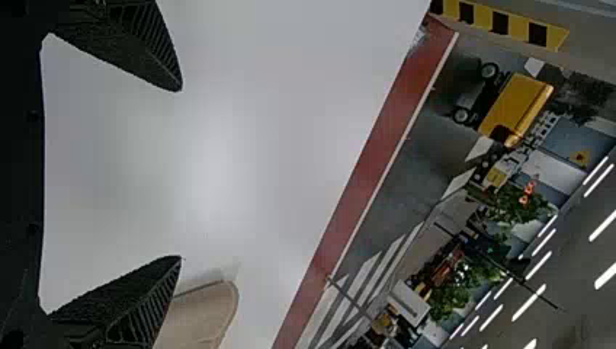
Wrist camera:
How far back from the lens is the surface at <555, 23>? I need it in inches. 59.2 inches
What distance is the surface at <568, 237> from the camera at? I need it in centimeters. 771.2 centimeters
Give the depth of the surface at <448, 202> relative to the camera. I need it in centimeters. 649.7 centimeters
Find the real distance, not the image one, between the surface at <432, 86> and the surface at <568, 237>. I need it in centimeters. 763.3 centimeters
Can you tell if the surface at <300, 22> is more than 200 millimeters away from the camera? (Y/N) Y
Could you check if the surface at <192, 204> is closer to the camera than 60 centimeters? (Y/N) Y
